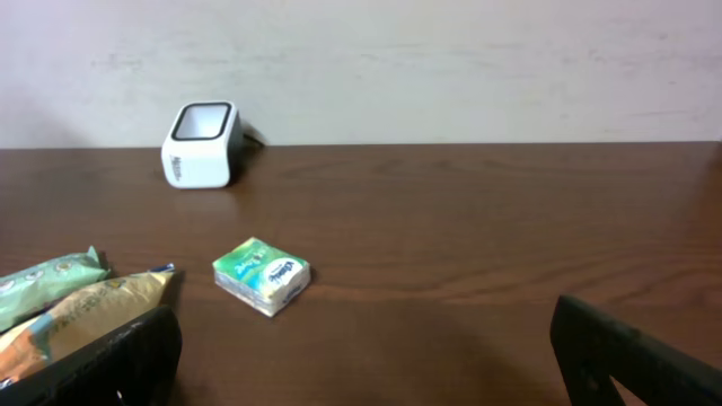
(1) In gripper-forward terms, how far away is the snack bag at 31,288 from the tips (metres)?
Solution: 0.164 metres.
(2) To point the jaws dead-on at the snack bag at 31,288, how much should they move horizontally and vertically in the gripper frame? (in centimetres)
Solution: 26.6 centimetres left; 11.5 centimetres down.
